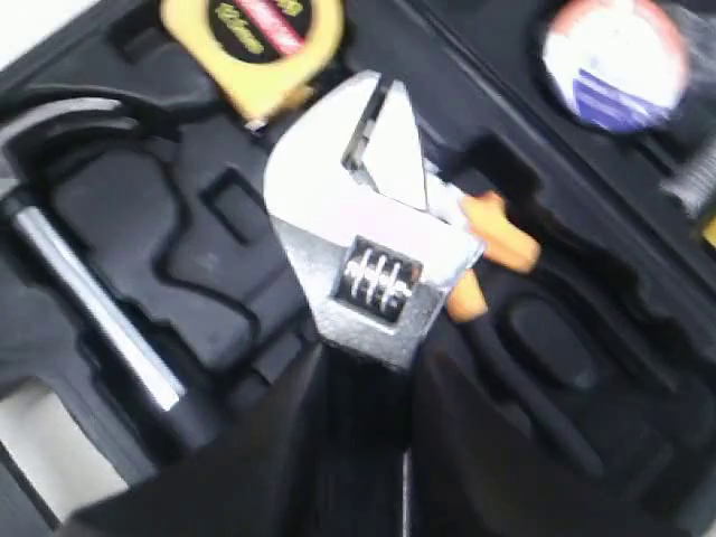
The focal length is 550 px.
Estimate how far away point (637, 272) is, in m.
0.194
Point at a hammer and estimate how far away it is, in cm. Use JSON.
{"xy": [190, 416], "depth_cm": 18.1}
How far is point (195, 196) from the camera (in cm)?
20.3
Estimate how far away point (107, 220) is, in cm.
19.2
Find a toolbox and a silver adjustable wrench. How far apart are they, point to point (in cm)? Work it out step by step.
Toolbox: at (600, 338), depth ≈ 20.4 cm
Silver adjustable wrench: at (374, 234), depth ≈ 10.9 cm
Gap across the image ≈ 9.3 cm
Depth gap = 20.4 - 10.9 = 9.5 cm
Total distance = √(gap across the image² + depth gap²) = √(9.3² + 9.5²) = 13.3 cm
